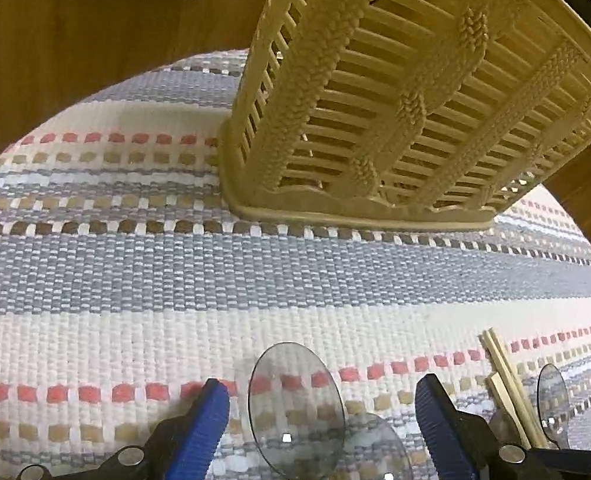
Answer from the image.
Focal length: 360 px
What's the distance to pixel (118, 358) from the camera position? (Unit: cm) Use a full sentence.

The estimated depth of pixel (118, 358) from the camera is 11.5 cm.

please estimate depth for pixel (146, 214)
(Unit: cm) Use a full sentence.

Measured from the camera, pixel (146, 214) is 15.1 cm away.

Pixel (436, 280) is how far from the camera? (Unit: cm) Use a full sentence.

Pixel (436, 280) sits 18.7 cm from the camera.

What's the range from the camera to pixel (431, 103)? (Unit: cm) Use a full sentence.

The camera is separated from pixel (431, 103) by 12.0 cm.

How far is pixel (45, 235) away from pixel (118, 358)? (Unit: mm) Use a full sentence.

Measured point to point, pixel (45, 235) and pixel (118, 358) are 64 mm apart.

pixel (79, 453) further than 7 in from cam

Nope

